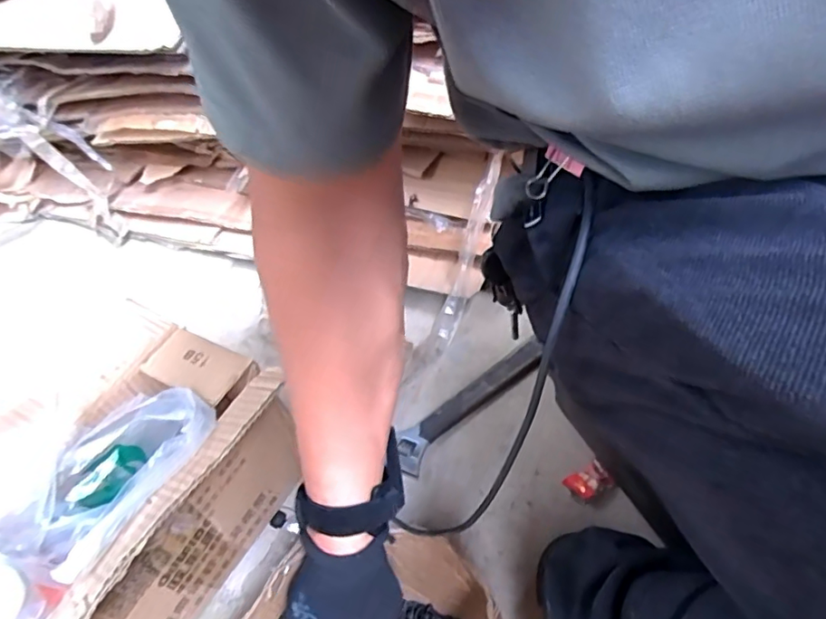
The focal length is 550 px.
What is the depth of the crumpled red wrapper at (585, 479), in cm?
55.6
